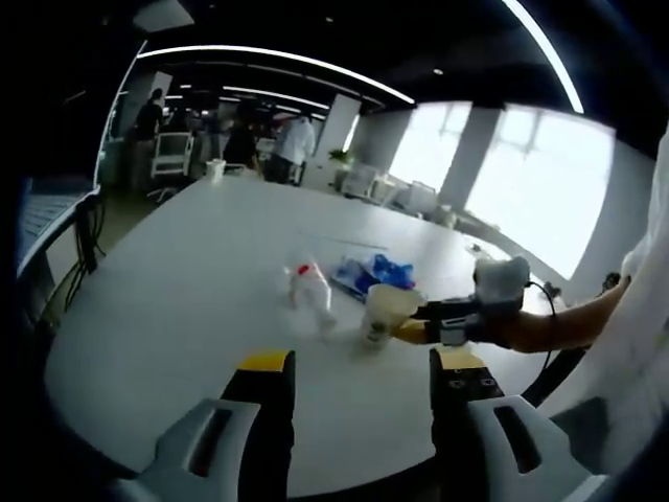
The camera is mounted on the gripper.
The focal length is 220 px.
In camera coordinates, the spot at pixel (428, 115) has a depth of 3565 millimetres.
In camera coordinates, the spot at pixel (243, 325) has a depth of 269 millimetres.
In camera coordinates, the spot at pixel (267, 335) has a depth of 273 millimetres.
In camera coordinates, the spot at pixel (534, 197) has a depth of 1878 millimetres.
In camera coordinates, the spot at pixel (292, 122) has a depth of 2236 millimetres.
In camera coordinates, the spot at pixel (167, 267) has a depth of 290 millimetres.
